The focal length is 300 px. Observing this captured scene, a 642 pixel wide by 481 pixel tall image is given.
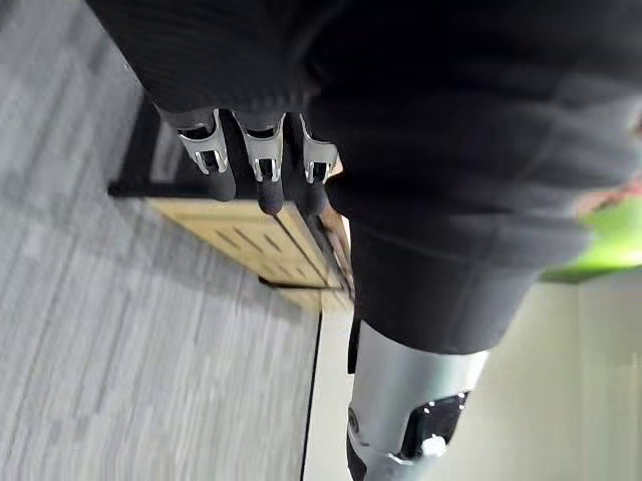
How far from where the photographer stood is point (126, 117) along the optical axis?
908 millimetres

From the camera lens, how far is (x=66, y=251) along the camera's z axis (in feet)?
2.561

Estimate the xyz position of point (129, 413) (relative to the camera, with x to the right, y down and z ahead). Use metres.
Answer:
(-0.647, 0.529, 0.986)

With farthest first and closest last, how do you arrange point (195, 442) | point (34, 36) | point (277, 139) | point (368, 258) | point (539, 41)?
point (195, 442)
point (34, 36)
point (277, 139)
point (368, 258)
point (539, 41)

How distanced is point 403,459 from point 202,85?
104 millimetres

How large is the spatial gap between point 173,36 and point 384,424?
0.096m

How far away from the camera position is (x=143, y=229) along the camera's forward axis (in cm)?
99.8

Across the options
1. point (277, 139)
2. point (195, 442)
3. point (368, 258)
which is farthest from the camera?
point (195, 442)

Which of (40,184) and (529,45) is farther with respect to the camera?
(40,184)

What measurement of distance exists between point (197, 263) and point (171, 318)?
0.239 m

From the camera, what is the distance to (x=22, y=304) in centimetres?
69.6

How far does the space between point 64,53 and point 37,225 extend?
425 mm

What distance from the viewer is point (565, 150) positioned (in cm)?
4.4

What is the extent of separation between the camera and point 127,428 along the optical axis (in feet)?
3.216

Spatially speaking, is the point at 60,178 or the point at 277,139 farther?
the point at 60,178

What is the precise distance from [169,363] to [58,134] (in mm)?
817

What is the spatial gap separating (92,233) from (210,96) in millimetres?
986

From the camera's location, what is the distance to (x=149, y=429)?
1070mm

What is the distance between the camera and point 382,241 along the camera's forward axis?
5.6 centimetres

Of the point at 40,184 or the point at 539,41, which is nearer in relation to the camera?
the point at 539,41

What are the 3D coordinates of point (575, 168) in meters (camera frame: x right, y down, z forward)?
(0.036, -0.012, 0.045)

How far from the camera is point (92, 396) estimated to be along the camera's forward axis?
2.834 ft

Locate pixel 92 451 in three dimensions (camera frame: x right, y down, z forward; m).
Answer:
(-0.681, 0.579, 0.867)
